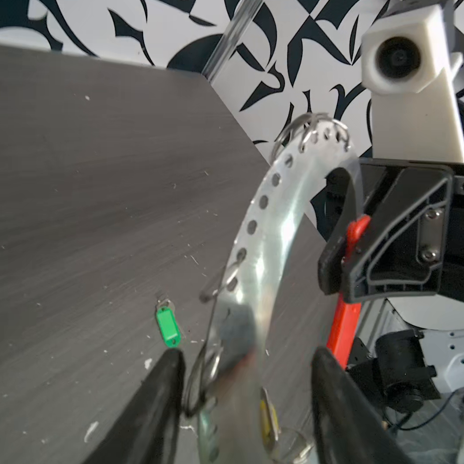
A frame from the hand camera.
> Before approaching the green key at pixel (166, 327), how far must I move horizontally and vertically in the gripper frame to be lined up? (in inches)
Left 3.8 inches, then down 8.6 inches
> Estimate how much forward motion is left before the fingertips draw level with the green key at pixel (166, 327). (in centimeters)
20.6 centimeters
